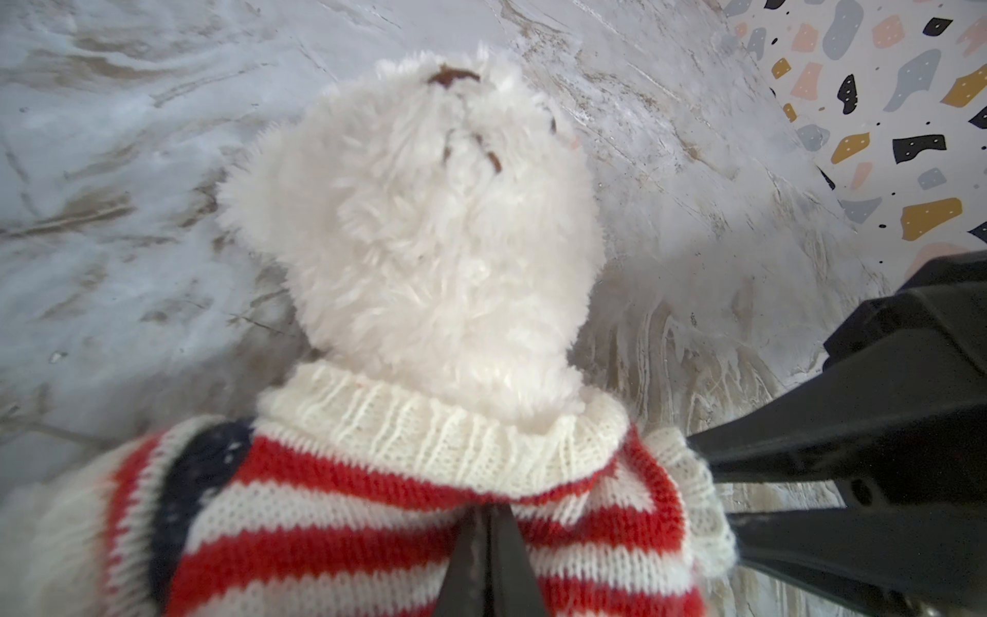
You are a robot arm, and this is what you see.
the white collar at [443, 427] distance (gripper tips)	3.2 cm
